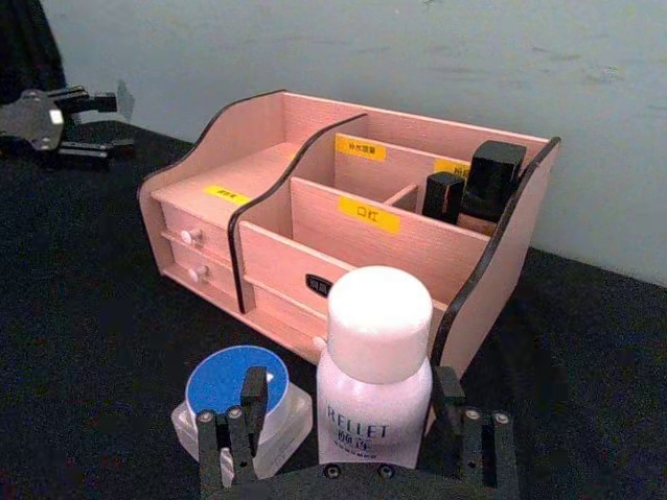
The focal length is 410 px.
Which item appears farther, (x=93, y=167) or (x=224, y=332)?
(x=93, y=167)

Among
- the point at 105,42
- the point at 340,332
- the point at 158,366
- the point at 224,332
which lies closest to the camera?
the point at 340,332

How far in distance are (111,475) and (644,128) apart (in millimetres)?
463

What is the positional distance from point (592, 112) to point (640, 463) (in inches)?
10.97

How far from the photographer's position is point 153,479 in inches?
8.99

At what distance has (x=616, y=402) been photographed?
0.889 ft

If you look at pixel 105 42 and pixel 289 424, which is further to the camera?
pixel 105 42

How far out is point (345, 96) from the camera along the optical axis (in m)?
0.50

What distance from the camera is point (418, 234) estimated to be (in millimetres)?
270

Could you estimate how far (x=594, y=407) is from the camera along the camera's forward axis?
26.8 centimetres

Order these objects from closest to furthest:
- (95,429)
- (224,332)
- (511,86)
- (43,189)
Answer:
(95,429)
(224,332)
(511,86)
(43,189)

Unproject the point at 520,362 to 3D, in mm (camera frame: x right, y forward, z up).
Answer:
(136, 300, -83)

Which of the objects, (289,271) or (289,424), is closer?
(289,424)

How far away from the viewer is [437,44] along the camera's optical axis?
409mm

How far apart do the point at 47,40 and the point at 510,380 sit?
102.0cm

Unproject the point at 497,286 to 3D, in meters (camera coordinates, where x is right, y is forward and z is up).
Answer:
(0.112, 0.282, -0.025)

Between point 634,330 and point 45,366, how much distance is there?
44.9cm

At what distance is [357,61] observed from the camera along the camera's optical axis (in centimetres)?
46.9

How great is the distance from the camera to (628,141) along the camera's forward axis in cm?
35.3

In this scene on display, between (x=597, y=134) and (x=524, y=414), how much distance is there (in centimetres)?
25.8

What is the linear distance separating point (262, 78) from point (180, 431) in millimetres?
477

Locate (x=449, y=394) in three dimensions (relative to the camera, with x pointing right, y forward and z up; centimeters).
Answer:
(4.1, 14.6, -5.1)

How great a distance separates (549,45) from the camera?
356mm
